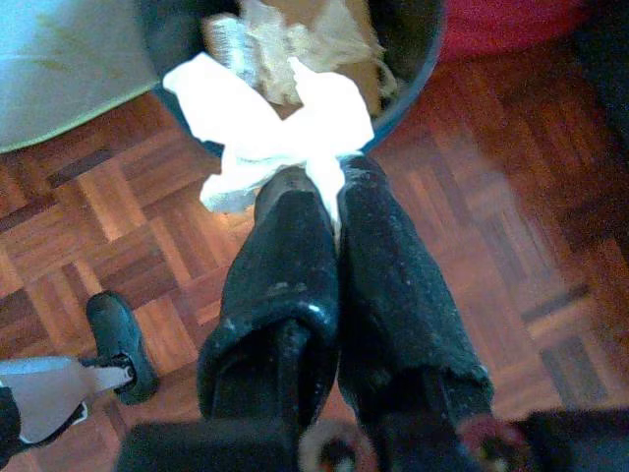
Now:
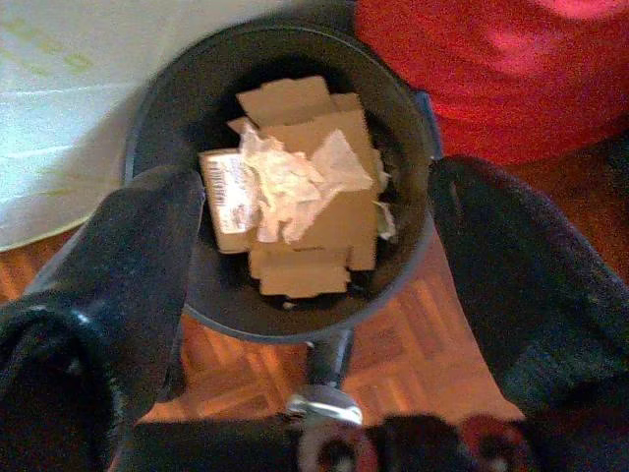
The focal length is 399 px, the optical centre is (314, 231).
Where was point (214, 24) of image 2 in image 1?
out of view
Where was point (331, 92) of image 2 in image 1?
out of view
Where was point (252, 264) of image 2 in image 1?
hidden
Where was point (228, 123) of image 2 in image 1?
out of view
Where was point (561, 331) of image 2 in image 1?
on the gripper
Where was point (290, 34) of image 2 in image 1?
out of view
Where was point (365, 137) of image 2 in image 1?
[364, 3]
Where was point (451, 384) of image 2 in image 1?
hidden
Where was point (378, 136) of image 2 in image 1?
[377, 2]
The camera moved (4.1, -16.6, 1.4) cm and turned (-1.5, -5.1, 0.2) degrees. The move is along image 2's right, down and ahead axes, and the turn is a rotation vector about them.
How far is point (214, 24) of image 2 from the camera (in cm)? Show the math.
Match in image 1: out of view, so can't triangulate
Estimated depth ≈ 30.7 cm
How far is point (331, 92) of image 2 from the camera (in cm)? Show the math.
Match in image 1: out of view, so can't triangulate
Estimated depth ≈ 39.8 cm
